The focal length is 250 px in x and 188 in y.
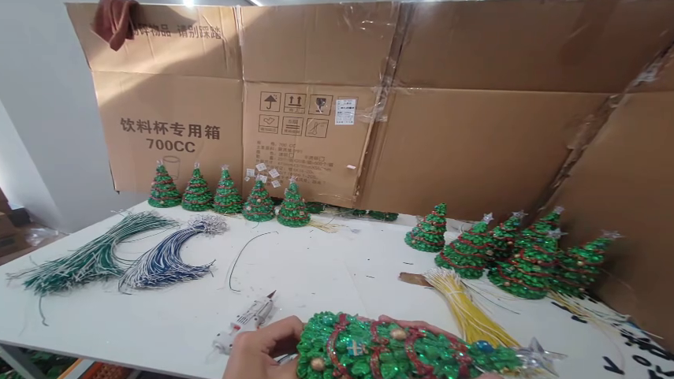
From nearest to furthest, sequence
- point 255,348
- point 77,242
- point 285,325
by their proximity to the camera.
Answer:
point 255,348
point 285,325
point 77,242

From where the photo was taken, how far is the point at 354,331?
0.760 ft

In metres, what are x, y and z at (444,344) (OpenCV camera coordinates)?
(0.087, 0.172, 0.213)

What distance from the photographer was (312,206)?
83.4 cm

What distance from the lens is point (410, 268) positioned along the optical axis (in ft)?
1.99

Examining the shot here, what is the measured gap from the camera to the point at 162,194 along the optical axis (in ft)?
2.34

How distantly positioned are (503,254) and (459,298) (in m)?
0.25

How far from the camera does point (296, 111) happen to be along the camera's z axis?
2.305ft

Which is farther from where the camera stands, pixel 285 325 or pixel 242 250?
pixel 242 250

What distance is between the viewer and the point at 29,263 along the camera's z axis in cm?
40.1

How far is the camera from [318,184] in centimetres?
77.6

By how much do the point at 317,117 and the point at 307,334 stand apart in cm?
64.9

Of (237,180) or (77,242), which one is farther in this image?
(237,180)

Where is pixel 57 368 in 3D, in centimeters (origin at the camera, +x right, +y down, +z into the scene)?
(-96.0, 81.9, 67.7)

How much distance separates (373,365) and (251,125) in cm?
75.2

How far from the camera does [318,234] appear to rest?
2.292 feet

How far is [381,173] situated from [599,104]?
0.49 m

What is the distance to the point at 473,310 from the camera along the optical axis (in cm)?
46.0

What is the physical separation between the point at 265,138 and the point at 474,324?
2.413ft

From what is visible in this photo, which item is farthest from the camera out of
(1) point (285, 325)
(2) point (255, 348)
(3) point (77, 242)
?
(3) point (77, 242)

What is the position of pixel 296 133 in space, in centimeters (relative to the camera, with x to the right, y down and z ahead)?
(-12.2, -21.4, 72.5)

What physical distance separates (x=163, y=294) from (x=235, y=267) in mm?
142

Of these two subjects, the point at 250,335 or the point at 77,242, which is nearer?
the point at 250,335
